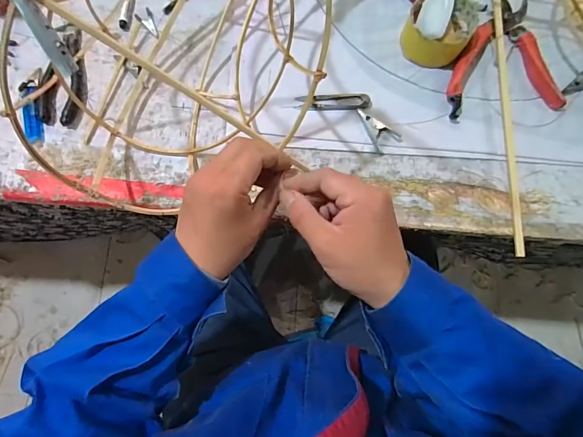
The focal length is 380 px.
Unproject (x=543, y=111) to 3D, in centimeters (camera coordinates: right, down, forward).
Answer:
(31.1, -13.3, 48.9)

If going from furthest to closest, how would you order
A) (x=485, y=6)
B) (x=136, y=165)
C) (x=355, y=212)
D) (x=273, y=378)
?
(x=485, y=6)
(x=136, y=165)
(x=273, y=378)
(x=355, y=212)

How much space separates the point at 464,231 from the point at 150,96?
0.429 metres

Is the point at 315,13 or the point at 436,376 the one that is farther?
the point at 315,13

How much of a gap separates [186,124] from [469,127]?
1.167 feet

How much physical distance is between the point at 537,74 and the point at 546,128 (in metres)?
0.070

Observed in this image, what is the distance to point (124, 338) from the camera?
0.989ft

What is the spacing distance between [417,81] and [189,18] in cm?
32.0

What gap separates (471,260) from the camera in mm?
1147

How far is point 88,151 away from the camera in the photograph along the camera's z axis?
1.522 ft

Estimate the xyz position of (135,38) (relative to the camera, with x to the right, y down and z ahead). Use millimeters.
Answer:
(-211, -242, 494)

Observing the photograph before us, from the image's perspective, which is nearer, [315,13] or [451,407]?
[451,407]

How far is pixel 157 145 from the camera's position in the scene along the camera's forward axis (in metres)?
0.469

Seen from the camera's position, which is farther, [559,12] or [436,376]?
[559,12]

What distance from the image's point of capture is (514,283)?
1149 mm

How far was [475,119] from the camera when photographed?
0.486 m

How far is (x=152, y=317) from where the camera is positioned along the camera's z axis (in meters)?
0.308

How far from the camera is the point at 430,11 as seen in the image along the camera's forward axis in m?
0.460

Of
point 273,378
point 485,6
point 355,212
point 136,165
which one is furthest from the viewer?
point 485,6

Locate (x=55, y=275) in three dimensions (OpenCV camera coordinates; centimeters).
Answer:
(-74.5, 18.1, 114.2)

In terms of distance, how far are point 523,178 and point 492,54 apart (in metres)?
0.168

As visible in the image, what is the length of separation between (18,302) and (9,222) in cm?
42.3

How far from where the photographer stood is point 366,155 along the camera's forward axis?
0.480 m
